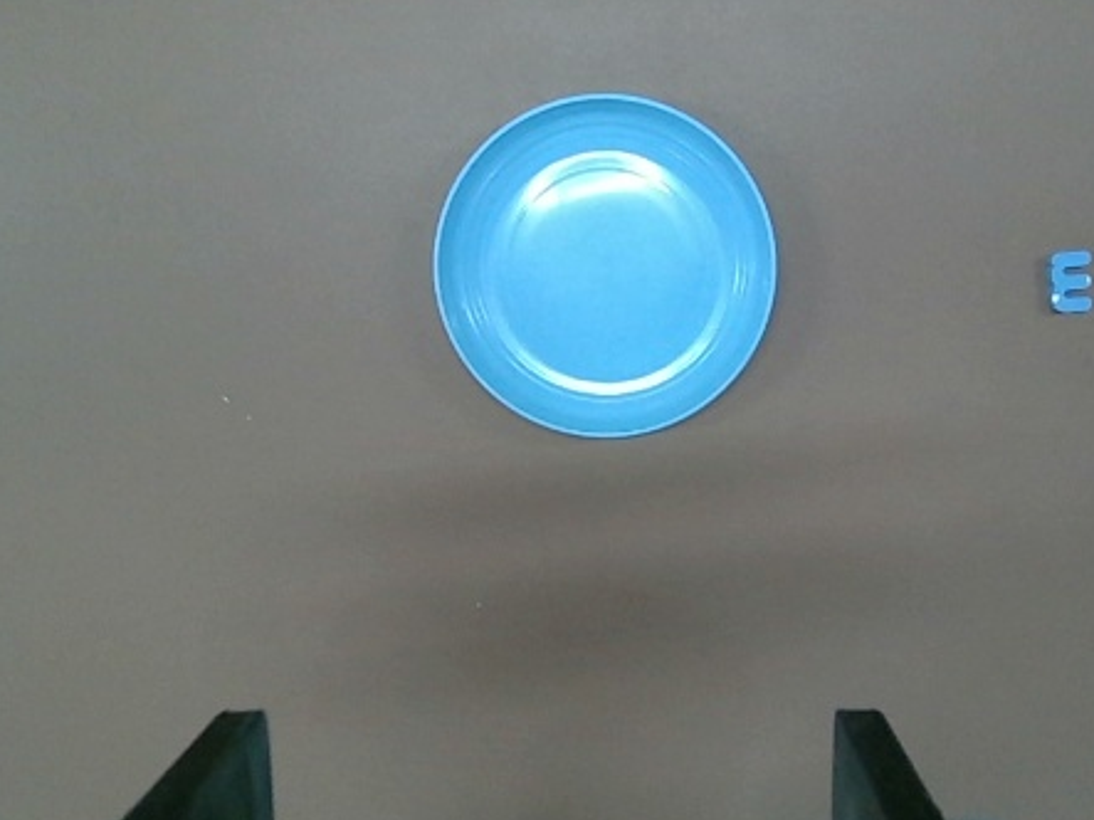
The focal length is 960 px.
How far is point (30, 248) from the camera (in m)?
0.575
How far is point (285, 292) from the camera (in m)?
0.578
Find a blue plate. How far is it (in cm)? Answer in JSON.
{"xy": [603, 260], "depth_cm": 56.9}
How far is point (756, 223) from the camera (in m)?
0.550
